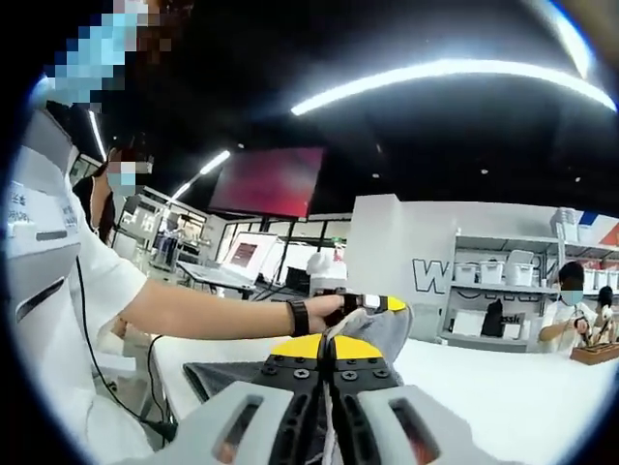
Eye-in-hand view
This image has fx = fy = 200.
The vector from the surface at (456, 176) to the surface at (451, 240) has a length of 3 feet.
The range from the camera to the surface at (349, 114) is 7 feet.
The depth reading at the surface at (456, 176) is 7 feet.
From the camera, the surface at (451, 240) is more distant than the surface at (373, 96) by 3 feet.
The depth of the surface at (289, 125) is 8 feet.
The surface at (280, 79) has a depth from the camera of 6 feet.
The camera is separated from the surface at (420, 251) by 9 feet.
